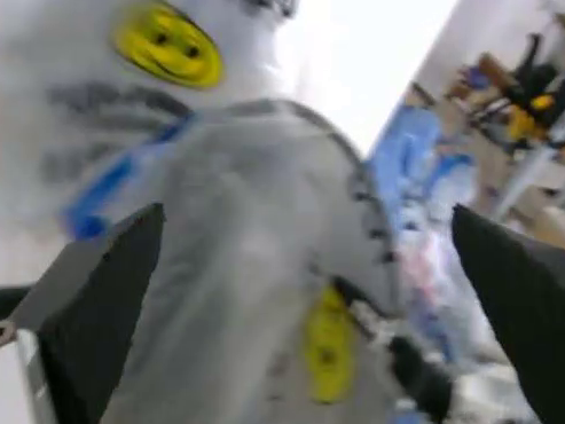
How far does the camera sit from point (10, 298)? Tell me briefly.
Somewhere near 509 millimetres.
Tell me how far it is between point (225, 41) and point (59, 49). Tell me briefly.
About 162 millimetres, straight-line.
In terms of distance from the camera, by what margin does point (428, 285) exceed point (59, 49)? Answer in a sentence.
Point (428, 285) sits 620 millimetres further back.
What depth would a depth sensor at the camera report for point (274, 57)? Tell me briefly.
Looks like 426 millimetres.
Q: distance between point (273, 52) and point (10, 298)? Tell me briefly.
Around 443 millimetres, point to point.
